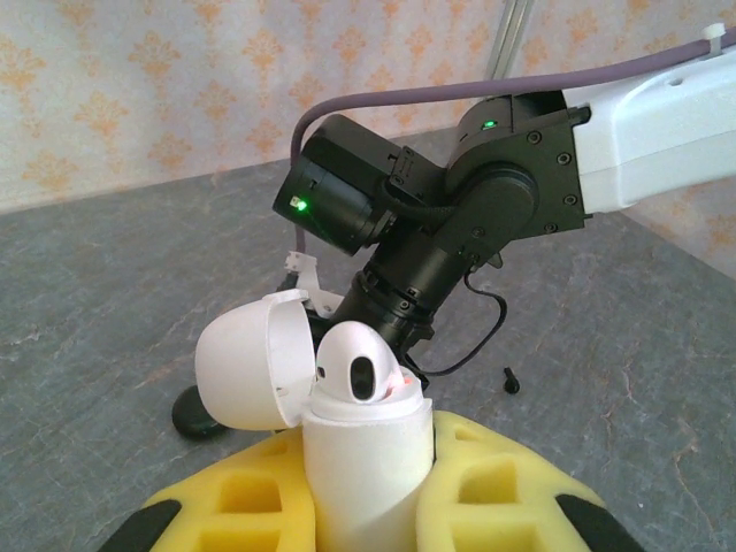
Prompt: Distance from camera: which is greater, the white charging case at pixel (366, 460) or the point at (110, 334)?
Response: Farther: the point at (110, 334)

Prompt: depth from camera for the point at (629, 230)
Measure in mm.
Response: The point at (629, 230) sits about 700 millimetres away.

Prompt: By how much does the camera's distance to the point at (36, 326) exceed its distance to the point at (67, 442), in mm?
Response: I'd say 75 millimetres.

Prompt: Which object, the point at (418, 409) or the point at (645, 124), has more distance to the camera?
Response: That would be the point at (645, 124).

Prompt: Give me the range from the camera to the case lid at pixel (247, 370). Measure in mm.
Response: The depth is 64 millimetres.

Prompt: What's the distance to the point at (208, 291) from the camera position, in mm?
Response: I'd estimate 485 millimetres.

